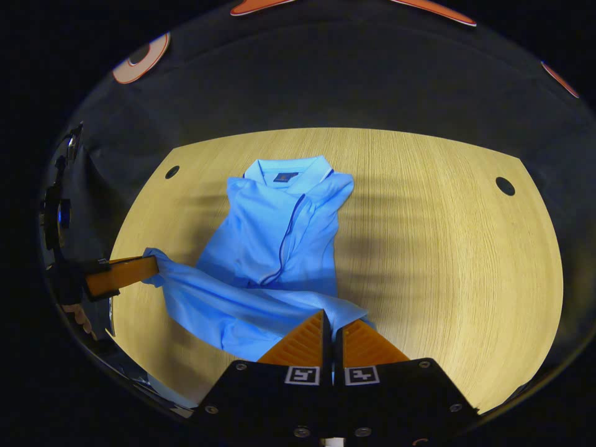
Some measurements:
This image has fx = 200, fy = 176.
distance the spot at pixel <172, 144> to the spot at pixel <272, 220> (meters): 0.618
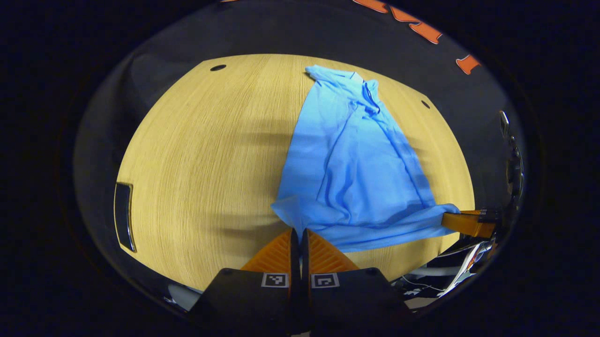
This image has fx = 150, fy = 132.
distance the spot at pixel <390, 84> to the spot at pixel <196, 169> (meters): 0.706
